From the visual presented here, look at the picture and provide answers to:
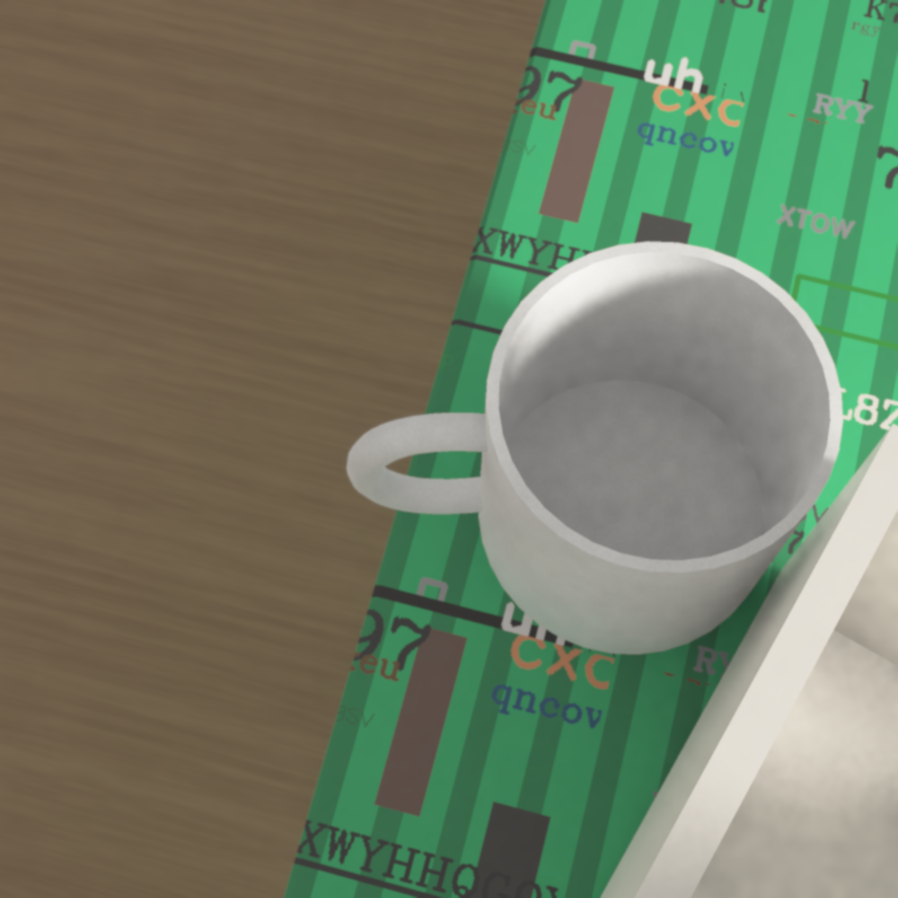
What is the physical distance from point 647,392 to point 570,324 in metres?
0.06

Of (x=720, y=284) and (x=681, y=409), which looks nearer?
(x=720, y=284)

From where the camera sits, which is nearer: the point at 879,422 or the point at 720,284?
the point at 720,284

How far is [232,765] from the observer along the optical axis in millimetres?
1095

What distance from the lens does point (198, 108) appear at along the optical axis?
4.201 ft

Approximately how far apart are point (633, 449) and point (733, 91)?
0.442 ft

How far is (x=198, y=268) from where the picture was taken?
1.23 metres

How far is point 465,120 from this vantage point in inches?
50.28

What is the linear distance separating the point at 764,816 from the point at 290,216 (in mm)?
894

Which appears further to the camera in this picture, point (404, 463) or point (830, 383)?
point (404, 463)

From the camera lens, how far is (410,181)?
4.125 feet

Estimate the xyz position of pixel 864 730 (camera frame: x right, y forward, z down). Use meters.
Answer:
(0.118, 0.437, 0.080)

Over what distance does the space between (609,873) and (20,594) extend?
797 millimetres

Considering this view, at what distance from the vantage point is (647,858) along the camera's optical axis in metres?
0.34

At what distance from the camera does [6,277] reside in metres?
1.23

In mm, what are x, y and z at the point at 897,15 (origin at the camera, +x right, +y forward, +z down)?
(153, 525, -148)

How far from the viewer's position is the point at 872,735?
0.44 metres
